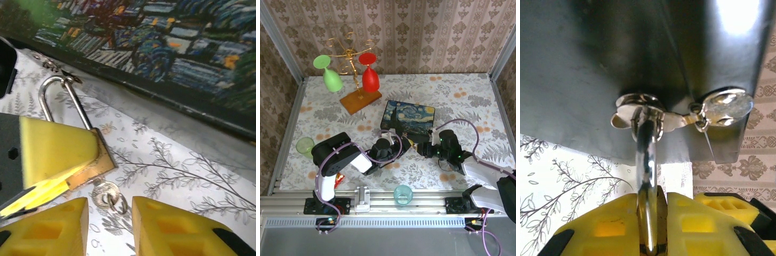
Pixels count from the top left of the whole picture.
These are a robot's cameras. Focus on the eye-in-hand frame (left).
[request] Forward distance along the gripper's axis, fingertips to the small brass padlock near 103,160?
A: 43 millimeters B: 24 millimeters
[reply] B
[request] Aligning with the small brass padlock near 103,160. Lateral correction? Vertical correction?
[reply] 3 millimeters left and 9 millimeters up
